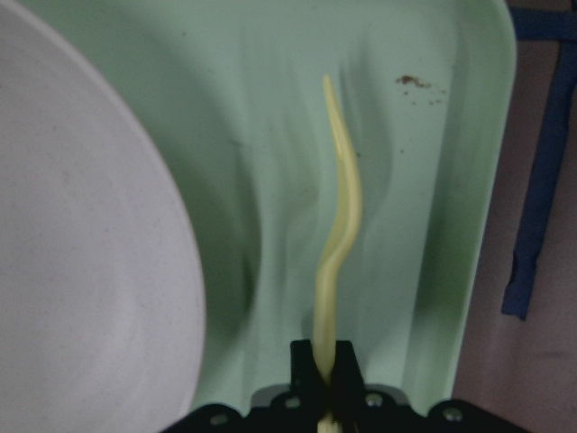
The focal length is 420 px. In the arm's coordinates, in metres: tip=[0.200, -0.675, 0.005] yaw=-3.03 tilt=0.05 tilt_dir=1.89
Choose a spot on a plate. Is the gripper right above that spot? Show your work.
Plate: at (103, 292)
Spot straight below the gripper: (321, 367)
Gap right in the picture ≈ -0.080 m
Gap up in the picture ≈ 0.032 m
Picture right, in the arm's axes = (cos(yaw), sin(yaw)) = (cos(-3.03), sin(-3.03)) = (-0.994, -0.111)
Picture up, in the arm's axes = (-sin(yaw), cos(yaw)) = (0.111, -0.994)
Move = gap right × picture right + gap up × picture up = -0.080 × (-0.994, -0.111) + 0.032 × (0.111, -0.994) = (0.083, -0.023) m
New position = tip + move = (0.200, -0.675) + (0.083, -0.023) = (0.283, -0.698) m
Length of the move = √(0.083² + (-0.023)²) = 0.086 m
Lined up (within 0.02 m)? 0.086 ≥ 0.02, so no
